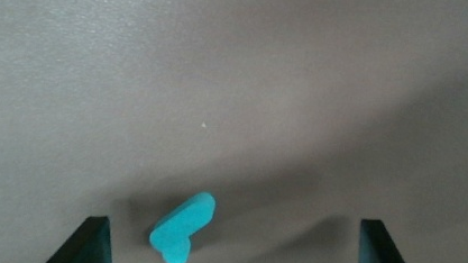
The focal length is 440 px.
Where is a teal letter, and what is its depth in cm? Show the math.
Position in the image: (183, 227)
Edges: (161, 258), (201, 192)
Apparent size = √((201 - 161)² + (258 - 192)²) = 77 px
True size ≈ 2.6 cm
Depth = focal length × true size / apparent size = 440 × 2.6 / 77 = 14.9 cm
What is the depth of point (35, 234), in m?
0.16
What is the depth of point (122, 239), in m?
0.16
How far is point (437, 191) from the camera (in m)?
0.16
